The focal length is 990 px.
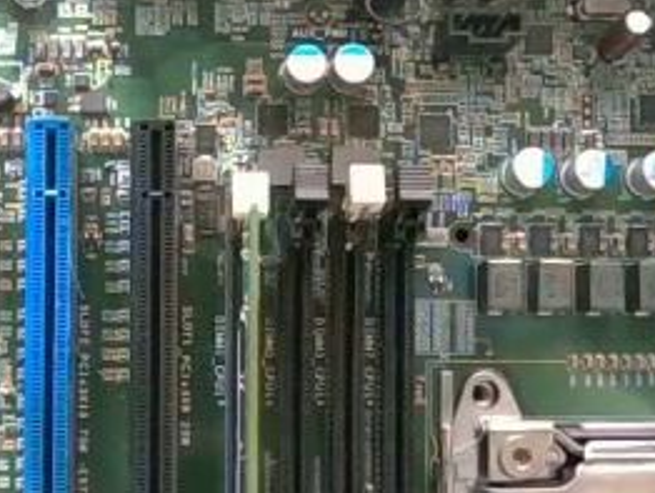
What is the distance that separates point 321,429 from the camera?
199 millimetres

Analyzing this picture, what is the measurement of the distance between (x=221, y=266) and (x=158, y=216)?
1.7 cm

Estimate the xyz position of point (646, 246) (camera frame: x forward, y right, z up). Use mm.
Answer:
(215, 66, -1)

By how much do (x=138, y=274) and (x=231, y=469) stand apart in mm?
43

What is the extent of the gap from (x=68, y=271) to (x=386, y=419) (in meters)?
0.070

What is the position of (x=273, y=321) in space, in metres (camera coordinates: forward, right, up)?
(0.200, -0.011, -0.015)

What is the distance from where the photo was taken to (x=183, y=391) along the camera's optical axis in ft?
0.648

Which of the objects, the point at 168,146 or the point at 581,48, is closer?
the point at 168,146

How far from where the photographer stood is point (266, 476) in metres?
0.193

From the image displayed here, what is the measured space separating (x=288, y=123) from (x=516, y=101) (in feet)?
0.157

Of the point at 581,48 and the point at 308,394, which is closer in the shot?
the point at 308,394

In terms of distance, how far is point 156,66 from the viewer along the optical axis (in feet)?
0.673

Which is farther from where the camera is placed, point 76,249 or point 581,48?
point 581,48

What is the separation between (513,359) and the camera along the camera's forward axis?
0.208m

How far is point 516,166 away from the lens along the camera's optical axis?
8.14 inches

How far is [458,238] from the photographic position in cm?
21.0

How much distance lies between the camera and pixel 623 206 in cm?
21.6

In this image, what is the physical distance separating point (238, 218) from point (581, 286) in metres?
0.073

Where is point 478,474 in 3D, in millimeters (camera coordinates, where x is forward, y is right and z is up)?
(202, 30, -46)

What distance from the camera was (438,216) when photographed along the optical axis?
21.0 centimetres

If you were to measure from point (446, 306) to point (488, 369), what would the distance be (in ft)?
0.051
